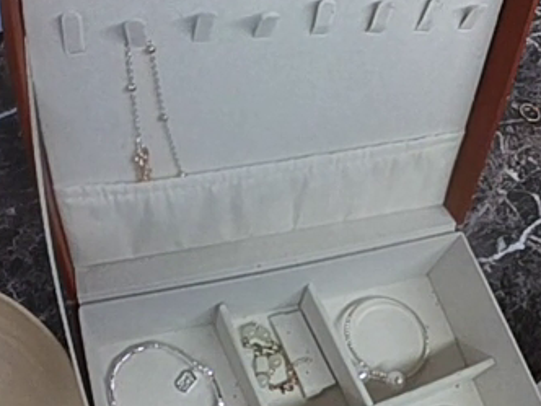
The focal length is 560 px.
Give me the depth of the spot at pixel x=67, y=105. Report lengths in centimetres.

22.0 cm

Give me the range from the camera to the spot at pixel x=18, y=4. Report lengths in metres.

0.179 m

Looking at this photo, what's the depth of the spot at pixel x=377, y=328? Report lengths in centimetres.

34.2 cm

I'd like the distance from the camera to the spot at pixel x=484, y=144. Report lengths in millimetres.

293 mm

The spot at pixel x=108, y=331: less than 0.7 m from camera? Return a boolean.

True

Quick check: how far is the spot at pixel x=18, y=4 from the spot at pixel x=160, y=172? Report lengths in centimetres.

10.5 cm

